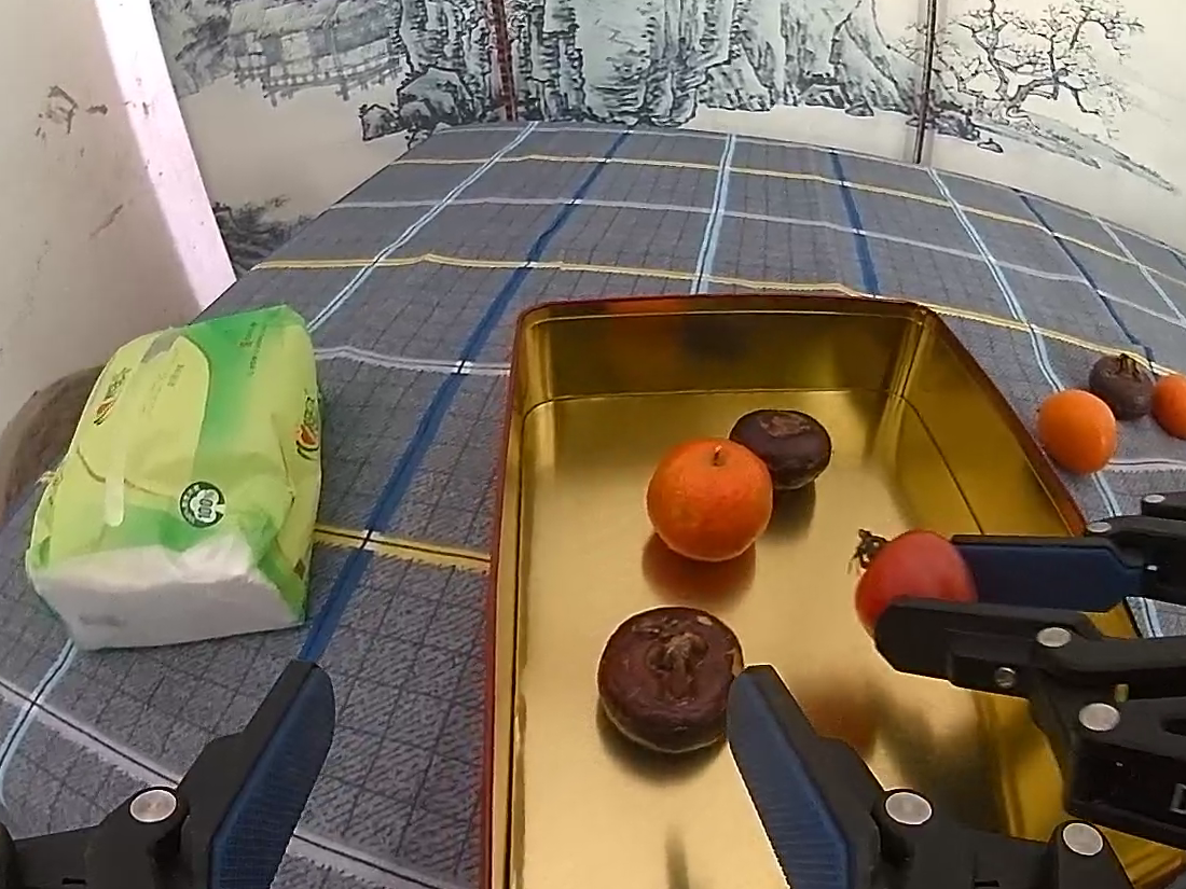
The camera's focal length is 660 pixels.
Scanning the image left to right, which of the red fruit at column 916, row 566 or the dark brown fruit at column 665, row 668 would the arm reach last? The red fruit.
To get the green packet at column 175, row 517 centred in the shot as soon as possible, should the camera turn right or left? Left.
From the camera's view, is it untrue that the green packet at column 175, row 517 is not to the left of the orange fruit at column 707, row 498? Yes.
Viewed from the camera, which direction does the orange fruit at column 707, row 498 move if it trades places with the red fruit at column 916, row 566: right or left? Right.
